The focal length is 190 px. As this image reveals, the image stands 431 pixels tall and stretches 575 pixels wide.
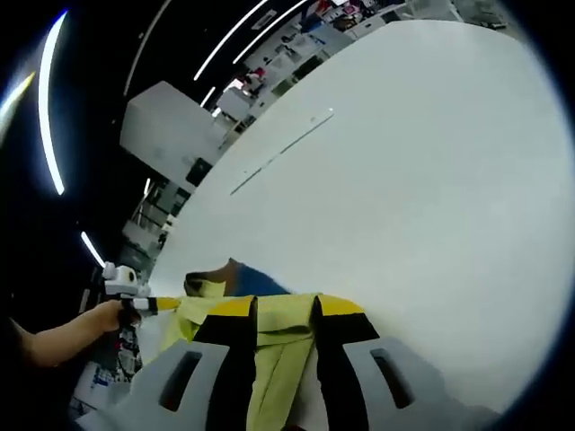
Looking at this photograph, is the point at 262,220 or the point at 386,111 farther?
the point at 262,220

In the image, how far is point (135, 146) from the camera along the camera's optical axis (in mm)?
2481

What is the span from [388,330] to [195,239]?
532mm

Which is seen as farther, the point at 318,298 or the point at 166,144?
the point at 166,144

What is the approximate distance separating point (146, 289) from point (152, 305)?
42.52 inches

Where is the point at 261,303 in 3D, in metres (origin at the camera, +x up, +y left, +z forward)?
(-0.069, 0.018, 0.135)

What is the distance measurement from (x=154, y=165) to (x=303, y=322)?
3.725 meters

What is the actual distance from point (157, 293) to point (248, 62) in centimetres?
757.9

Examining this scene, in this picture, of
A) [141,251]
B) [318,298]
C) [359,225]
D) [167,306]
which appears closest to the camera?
[318,298]

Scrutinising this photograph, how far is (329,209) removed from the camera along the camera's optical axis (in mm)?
163

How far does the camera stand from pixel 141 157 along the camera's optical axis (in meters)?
2.677

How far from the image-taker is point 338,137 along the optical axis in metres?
0.213

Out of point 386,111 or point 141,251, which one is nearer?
point 386,111

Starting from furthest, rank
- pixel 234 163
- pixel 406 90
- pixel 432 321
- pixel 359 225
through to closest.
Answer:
pixel 234 163 > pixel 406 90 > pixel 359 225 > pixel 432 321

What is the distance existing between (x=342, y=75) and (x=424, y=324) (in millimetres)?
463

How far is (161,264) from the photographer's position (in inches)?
37.80

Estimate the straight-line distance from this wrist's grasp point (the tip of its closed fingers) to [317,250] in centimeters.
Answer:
3.7

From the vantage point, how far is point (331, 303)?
0.093m

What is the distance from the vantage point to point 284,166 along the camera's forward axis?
0.938 ft

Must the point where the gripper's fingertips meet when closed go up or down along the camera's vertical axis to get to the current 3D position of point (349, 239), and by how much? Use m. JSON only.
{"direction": "up", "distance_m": 0.038}

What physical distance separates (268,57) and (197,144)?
5.277 metres

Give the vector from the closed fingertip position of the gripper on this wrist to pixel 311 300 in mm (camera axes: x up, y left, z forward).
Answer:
(0, -6, -13)

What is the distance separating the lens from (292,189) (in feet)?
0.758

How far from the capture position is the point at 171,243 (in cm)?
95.7

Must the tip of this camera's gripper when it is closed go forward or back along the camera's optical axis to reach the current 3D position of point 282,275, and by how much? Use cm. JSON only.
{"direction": "forward", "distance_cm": 3.7}

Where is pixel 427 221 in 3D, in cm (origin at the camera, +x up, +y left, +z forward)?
(-0.4, -8.5, 9.0)

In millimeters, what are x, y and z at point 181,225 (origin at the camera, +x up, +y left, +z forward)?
(-59, 560, 926)
